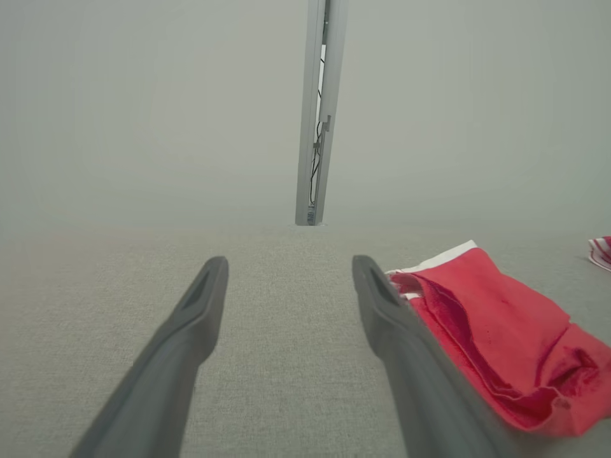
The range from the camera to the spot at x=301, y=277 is 0.34 metres.
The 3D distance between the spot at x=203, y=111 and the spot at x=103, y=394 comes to 0.58 metres.
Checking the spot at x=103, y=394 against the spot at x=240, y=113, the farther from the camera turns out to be the spot at x=240, y=113.
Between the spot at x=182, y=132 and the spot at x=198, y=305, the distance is 0.68 metres.
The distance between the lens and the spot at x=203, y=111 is 0.66 metres.
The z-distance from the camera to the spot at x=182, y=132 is 0.67 metres.
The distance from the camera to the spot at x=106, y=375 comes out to 0.22 metres.
